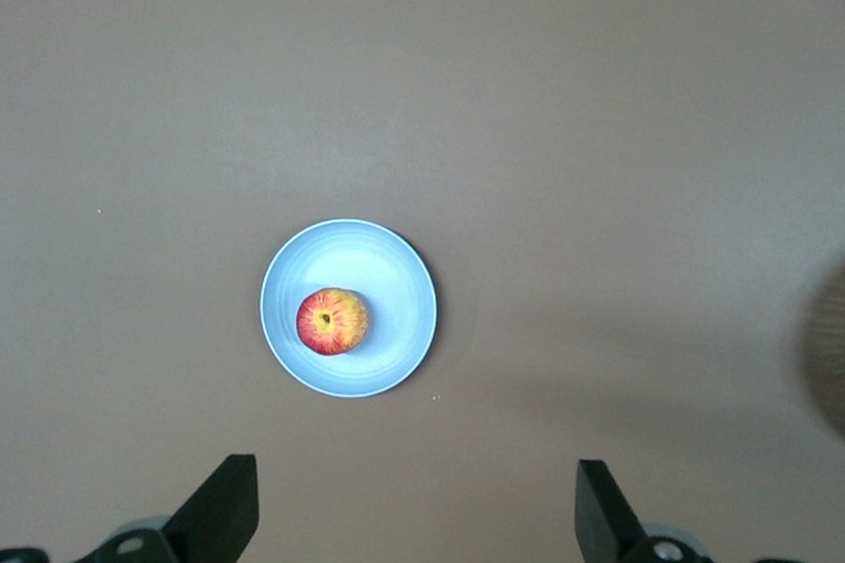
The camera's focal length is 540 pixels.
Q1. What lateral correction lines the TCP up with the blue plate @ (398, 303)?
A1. 50 mm left

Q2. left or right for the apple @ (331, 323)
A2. left

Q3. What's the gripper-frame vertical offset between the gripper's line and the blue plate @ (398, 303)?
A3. 4 mm up

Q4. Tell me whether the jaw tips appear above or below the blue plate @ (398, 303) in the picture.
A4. below

